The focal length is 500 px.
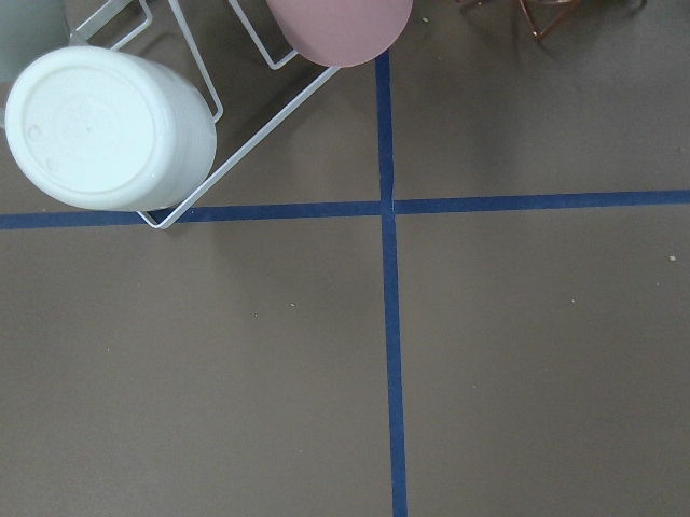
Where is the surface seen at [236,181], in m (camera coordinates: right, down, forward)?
(-0.073, -0.054, 0.336)

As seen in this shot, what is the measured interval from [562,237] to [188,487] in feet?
1.004

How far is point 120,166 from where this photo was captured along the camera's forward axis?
180 mm

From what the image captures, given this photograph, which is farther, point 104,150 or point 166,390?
point 166,390

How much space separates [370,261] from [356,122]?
0.094 meters

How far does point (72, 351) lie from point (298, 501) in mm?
182

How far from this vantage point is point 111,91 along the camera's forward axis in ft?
0.576

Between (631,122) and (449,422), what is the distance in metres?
0.241

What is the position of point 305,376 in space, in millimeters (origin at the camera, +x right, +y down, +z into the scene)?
(-27, 78, 340)

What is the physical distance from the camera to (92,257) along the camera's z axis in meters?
0.334

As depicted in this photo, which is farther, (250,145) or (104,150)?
(250,145)

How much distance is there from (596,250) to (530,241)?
0.152 ft

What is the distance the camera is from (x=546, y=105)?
0.342 meters

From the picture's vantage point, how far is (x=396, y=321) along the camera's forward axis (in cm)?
34.1

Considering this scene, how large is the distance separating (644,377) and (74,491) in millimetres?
397

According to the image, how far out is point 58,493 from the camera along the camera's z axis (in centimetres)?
33.6

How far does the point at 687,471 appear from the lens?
0.349 meters

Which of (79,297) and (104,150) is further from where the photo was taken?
(79,297)

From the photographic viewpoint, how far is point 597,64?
13.48 inches

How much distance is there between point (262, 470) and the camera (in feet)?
1.116

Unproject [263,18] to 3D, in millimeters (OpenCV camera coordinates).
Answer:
(-54, -161, 332)
